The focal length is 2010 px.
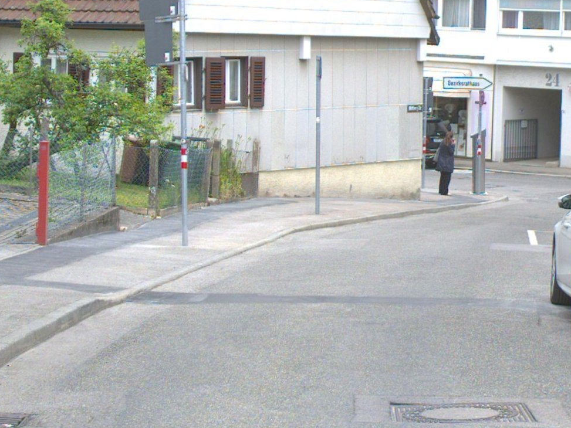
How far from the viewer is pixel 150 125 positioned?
35.5 meters

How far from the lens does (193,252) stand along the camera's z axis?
2581 cm

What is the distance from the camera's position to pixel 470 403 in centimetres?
1184

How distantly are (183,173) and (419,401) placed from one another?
21.7 metres

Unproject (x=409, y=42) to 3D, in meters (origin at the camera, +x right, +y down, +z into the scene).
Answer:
(2.83, -3.88, 45.62)

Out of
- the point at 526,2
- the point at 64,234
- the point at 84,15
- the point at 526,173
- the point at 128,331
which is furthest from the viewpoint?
the point at 526,2

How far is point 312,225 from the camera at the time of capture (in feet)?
112

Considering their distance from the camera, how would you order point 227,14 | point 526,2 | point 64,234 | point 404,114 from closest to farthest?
point 64,234 < point 227,14 < point 404,114 < point 526,2

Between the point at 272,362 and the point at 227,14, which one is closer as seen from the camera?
the point at 272,362

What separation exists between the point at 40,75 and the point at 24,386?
22782 mm

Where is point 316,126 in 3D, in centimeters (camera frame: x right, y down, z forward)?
(65, -185, 4307)

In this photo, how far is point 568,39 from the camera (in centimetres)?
6667

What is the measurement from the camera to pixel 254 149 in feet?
136

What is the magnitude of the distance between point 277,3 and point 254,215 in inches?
314

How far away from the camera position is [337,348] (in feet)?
49.0

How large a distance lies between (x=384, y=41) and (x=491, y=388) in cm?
3276

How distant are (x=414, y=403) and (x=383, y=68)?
33320mm

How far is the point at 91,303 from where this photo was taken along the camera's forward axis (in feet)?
57.2

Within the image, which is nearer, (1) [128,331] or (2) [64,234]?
(1) [128,331]

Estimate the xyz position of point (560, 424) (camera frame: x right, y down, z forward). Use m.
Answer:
(1.51, 1.15, 11.07)

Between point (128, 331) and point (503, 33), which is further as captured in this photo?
point (503, 33)

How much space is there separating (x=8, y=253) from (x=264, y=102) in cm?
1840

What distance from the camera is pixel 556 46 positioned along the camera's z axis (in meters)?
67.1
